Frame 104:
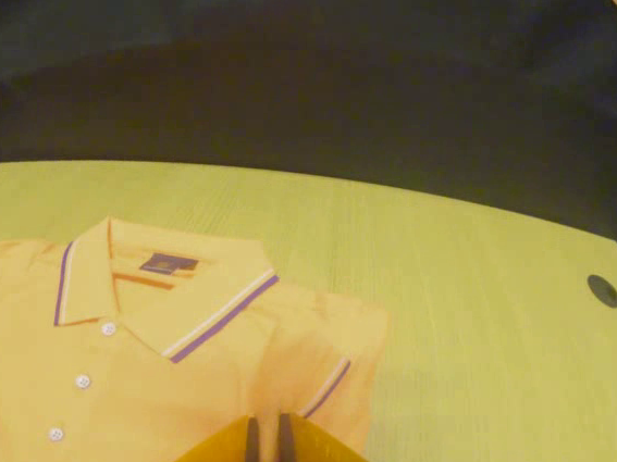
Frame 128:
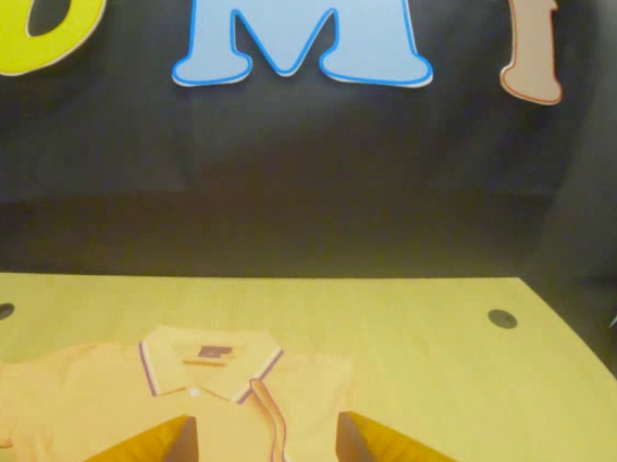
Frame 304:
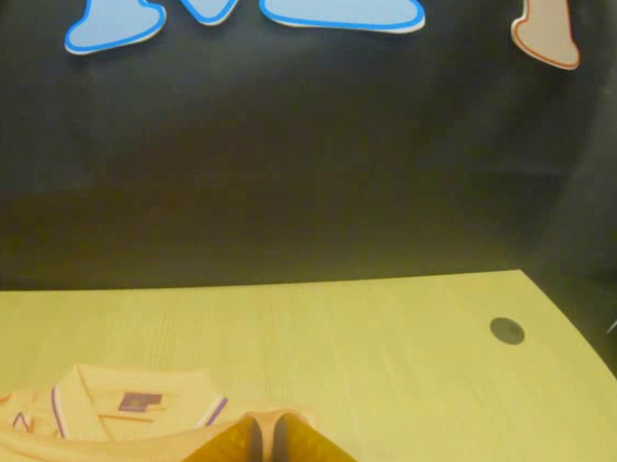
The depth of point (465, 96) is 35 cm.
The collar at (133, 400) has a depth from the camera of 25 cm.
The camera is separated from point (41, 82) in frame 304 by 26 cm.
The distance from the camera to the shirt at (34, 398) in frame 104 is 12 cm.
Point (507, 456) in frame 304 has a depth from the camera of 23 cm.
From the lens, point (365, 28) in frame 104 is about 28 cm away.
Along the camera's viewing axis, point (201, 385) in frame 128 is 32 cm out.
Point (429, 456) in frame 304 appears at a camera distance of 23 cm.
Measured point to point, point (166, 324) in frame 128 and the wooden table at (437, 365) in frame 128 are 37 cm apart.
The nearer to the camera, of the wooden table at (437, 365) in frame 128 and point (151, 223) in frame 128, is the wooden table at (437, 365) in frame 128.
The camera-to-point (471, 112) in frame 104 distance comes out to 33 cm.
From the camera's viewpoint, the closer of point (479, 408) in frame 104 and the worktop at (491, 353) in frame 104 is point (479, 408) in frame 104.
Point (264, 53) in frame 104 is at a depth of 31 cm.
